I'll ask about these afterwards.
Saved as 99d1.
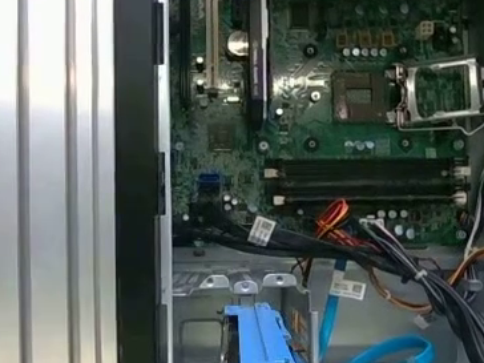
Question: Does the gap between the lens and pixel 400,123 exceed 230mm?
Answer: Yep

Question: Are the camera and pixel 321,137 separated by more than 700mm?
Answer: Nope

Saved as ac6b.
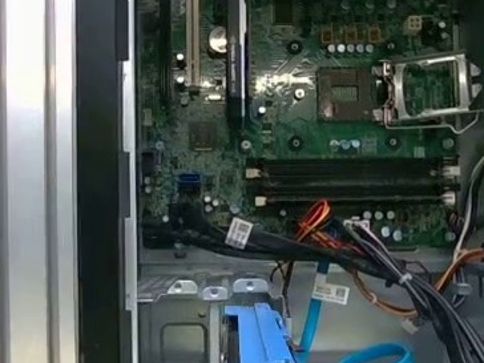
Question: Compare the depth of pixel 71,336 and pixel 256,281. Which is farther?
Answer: Pixel 71,336

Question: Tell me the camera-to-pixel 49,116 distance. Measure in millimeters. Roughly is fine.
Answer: Approx. 433mm

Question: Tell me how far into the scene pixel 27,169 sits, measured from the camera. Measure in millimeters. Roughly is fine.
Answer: Approx. 424mm

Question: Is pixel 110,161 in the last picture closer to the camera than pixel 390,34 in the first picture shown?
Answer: Yep

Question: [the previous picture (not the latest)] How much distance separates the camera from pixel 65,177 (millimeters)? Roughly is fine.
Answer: Approx. 435mm

